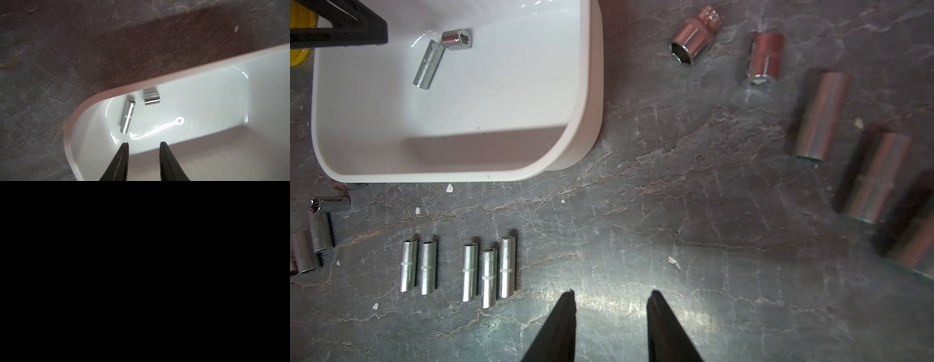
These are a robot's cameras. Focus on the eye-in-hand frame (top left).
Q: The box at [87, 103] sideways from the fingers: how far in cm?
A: 4.4cm left
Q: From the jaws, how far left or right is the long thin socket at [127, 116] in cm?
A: 2.4cm left
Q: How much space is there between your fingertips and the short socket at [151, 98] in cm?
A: about 6.3cm
